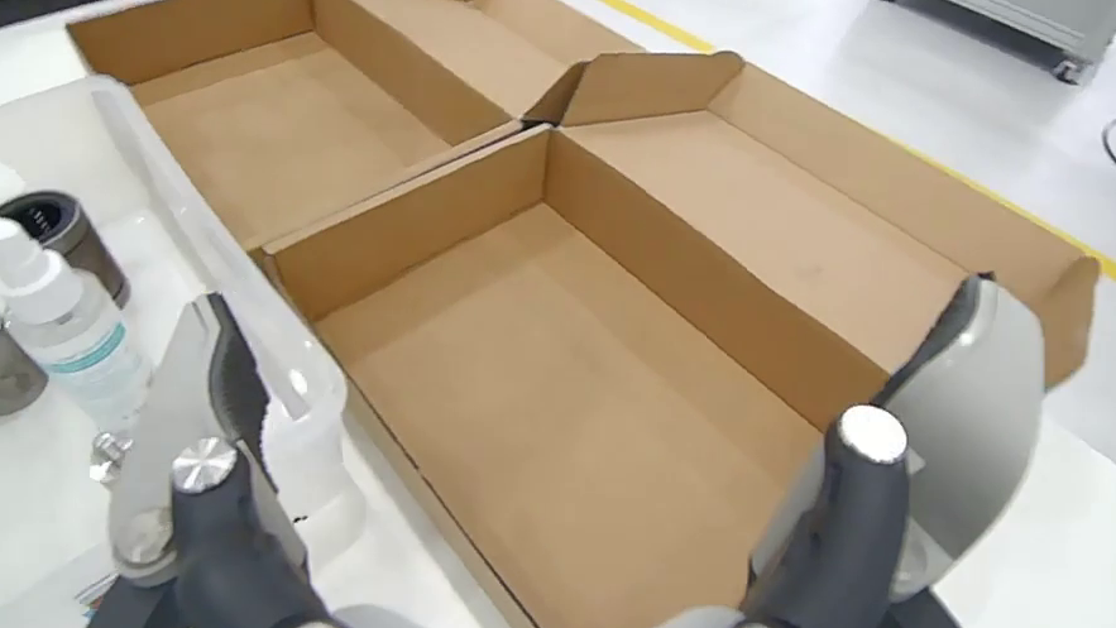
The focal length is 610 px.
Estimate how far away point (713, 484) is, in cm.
32.7
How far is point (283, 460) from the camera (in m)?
0.220
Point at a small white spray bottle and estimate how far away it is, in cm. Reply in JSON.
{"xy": [65, 320], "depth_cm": 25.0}
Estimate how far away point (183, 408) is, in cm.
9.0
